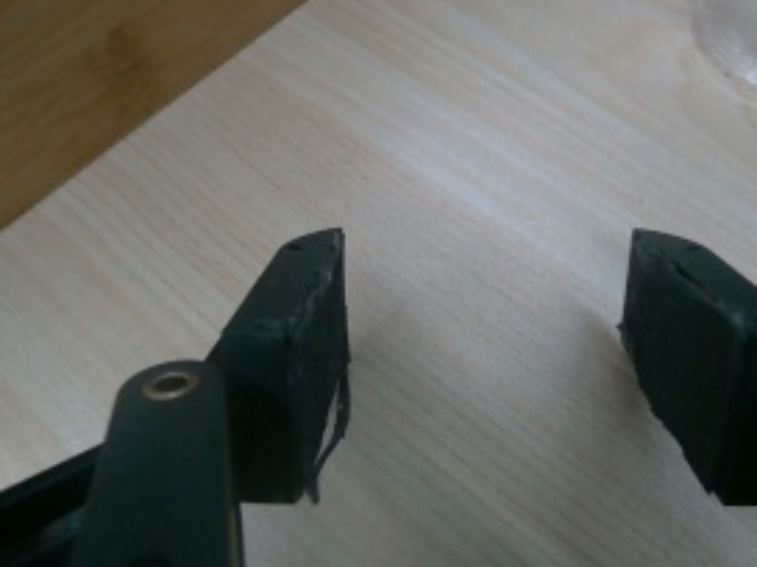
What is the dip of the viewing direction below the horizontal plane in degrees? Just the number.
64
